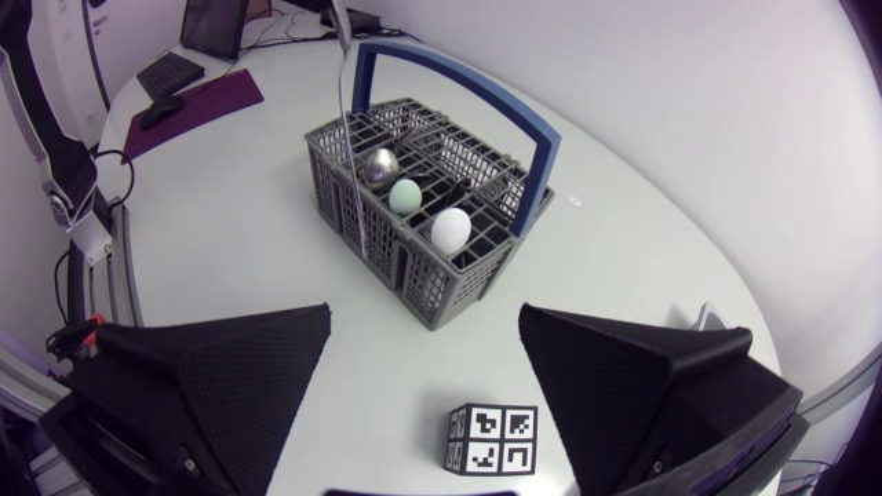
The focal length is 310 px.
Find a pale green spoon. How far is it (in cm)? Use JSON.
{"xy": [407, 196], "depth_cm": 22.6}
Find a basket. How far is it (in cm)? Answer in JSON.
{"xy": [412, 276], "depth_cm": 27.2}
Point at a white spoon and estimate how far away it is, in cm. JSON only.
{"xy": [451, 229], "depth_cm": 21.1}
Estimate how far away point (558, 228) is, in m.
0.431
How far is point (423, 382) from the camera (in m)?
0.274
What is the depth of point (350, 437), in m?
0.230
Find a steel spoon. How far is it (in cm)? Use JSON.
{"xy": [379, 167], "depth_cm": 24.4}
